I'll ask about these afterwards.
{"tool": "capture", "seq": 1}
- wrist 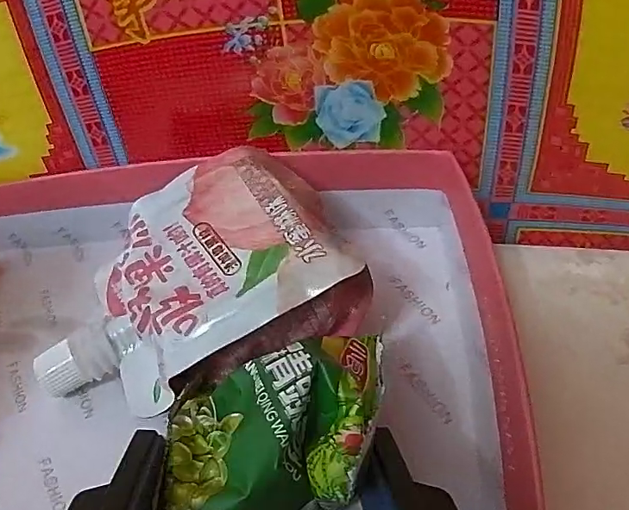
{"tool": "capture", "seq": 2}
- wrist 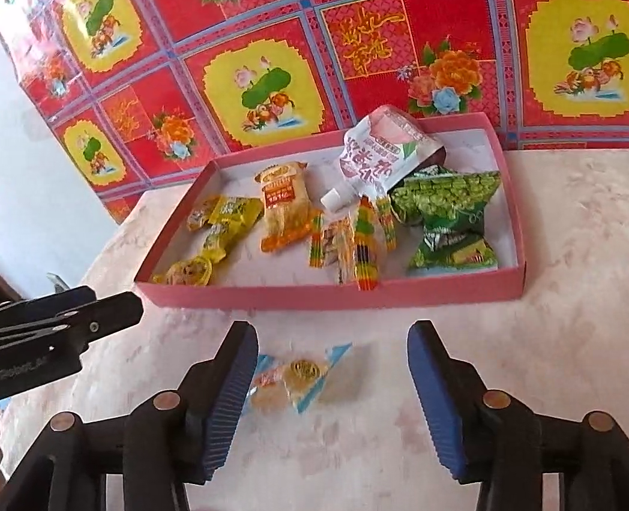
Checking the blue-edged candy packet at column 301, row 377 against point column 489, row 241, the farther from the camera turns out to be point column 489, row 241.
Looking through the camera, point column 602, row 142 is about 24 centimeters away.
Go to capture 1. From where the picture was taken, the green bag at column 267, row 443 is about 10 centimeters away.
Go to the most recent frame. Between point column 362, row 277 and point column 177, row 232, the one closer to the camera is point column 362, row 277.
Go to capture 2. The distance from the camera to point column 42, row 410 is 25 centimeters.
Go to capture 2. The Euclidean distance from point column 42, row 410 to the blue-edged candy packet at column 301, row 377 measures 27 centimeters.
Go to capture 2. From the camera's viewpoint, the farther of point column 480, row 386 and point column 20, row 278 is point column 20, row 278.
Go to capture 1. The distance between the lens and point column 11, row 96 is 17 centimeters.
